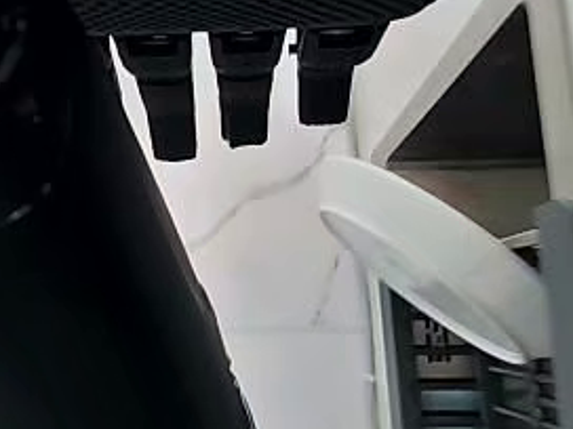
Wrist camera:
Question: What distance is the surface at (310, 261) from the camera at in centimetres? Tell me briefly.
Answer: Around 70.1 centimetres.

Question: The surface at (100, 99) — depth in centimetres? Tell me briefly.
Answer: Somewhere near 6.3 centimetres.

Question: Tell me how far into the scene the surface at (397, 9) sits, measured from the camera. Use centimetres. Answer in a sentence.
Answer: Its depth is about 8.2 centimetres.

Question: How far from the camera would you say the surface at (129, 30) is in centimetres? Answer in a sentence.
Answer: That's 8.6 centimetres.

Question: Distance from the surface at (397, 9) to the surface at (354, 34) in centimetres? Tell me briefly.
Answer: 5.2 centimetres

